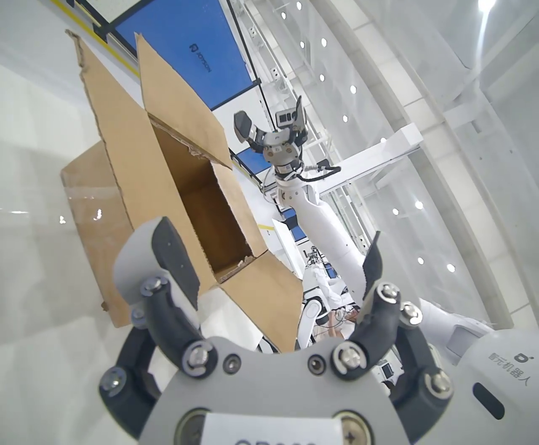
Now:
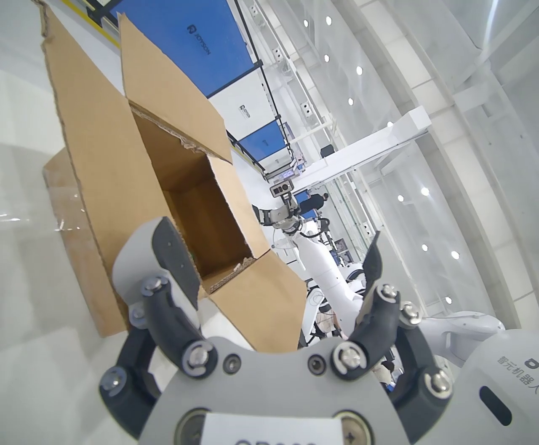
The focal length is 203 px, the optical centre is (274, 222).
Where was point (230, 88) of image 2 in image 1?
[230, 104]
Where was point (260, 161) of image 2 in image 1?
[257, 174]
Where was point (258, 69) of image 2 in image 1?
[257, 86]
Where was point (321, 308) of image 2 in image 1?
[317, 320]
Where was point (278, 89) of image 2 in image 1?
[275, 106]
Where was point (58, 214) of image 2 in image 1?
[75, 212]
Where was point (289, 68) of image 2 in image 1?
[286, 86]
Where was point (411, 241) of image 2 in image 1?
[406, 254]
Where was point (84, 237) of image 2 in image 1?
[104, 233]
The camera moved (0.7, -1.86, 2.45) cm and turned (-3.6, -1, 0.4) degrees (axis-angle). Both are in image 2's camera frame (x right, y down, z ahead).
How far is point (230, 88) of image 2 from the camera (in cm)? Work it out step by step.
Same point in image 1: (230, 104)
Lens distortion: small
With the camera's turn undone = (230, 104) rotated by (3.6, 1, -0.4) degrees = (231, 87)
Disparity in x = 231 − 230 = 1 px, too small to triangulate
Depth by eye ≈ 293.8 cm
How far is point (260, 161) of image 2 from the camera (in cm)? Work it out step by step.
Same point in image 1: (257, 174)
Lens distortion: small
With the camera's turn undone = (257, 174) rotated by (3.6, 1, -0.4) degrees = (260, 160)
Disparity in y = 160 − 161 = -1 px, too small to triangulate
Depth by eye ≈ 555.3 cm
